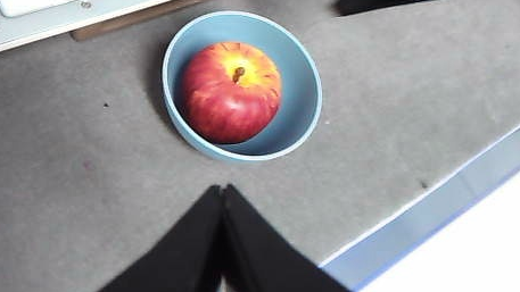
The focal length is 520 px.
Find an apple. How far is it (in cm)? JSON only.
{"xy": [231, 80], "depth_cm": 35.7}
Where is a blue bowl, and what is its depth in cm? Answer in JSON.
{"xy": [292, 125], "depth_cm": 38.1}
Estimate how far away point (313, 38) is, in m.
0.478
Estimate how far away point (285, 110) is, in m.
0.399
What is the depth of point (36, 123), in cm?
37.5
